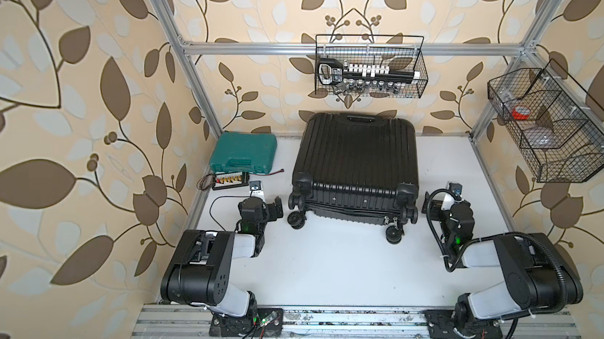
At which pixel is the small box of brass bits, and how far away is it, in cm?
(222, 180), 105.7 cm
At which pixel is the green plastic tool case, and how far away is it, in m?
(231, 152), 1.134 m
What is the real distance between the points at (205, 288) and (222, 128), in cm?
94.2
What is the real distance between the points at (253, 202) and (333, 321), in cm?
41.0
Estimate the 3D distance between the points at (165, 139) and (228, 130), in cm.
38.1
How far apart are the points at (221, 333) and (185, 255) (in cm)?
40.0
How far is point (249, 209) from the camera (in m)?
0.729
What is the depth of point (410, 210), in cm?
78.3
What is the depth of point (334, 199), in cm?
83.2
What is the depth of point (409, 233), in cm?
92.3
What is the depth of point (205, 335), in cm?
74.1
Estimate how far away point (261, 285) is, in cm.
87.8
